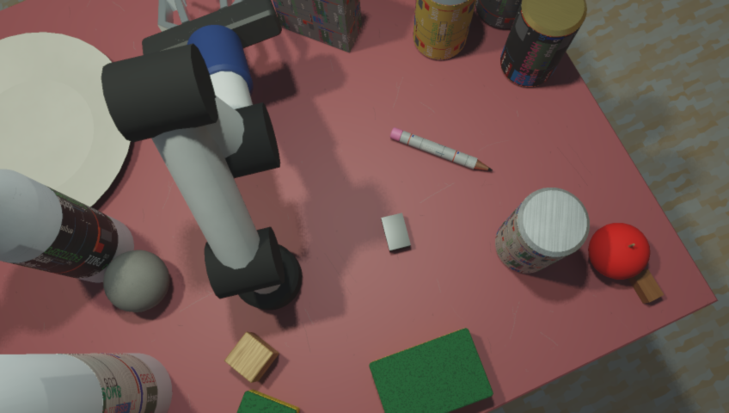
depth at the ball near <136, 280> ... 58.3 cm.
closest between the spot at pixel <441, 407> and the marker near <438, 150> ... The spot at pixel <441, 407>.
depth at the can near <542, 231> ... 52.1 cm.
true distance the spot at pixel <189, 49> to the spot at pixel <28, 126> ... 43.9 cm.
depth at the spot at pixel <160, 405> ... 58.6 cm.
